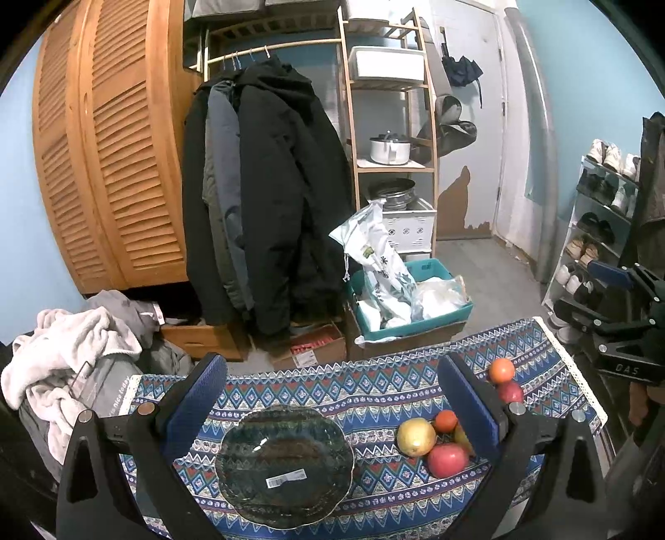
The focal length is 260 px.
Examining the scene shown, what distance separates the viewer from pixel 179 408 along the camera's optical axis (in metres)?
0.068

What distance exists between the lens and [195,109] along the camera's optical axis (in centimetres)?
50.0

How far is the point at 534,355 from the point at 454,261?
1.170 m

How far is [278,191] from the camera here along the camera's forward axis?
57.4 centimetres

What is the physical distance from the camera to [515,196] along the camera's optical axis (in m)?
1.484

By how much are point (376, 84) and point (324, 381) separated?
945 millimetres

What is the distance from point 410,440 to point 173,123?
2.910 ft

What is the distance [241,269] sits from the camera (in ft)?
2.117

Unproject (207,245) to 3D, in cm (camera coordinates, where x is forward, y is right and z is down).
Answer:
(62.5, -33.3, -9.5)

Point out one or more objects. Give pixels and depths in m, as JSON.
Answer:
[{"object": "patterned cloth", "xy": [541, 352], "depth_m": 0.482}, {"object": "white barcode sticker", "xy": [286, 479], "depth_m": 0.348}, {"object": "bench", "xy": [374, 366], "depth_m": 0.525}]

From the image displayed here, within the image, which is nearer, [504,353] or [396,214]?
[504,353]

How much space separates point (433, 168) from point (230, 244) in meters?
0.709

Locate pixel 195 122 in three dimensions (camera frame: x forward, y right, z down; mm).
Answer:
(512, -359, -419)

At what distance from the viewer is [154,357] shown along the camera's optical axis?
0.773m

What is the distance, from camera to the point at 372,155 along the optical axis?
0.850 metres

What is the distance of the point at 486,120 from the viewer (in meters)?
1.296

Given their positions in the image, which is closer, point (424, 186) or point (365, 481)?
point (365, 481)

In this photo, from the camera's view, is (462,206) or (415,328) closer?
(415,328)
